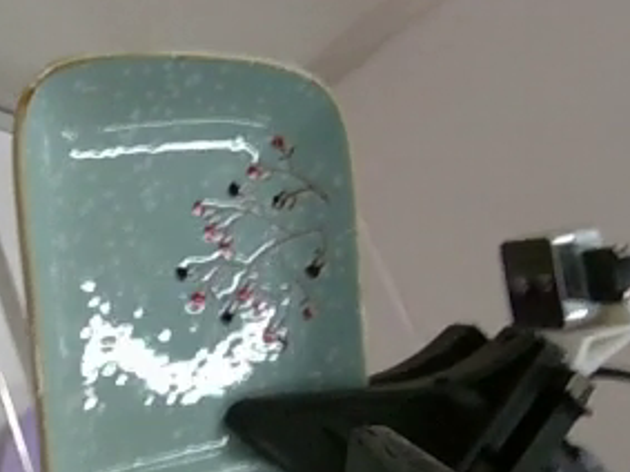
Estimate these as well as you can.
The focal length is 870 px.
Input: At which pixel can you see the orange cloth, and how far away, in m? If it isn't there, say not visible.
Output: not visible
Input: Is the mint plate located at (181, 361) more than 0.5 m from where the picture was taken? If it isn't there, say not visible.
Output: No
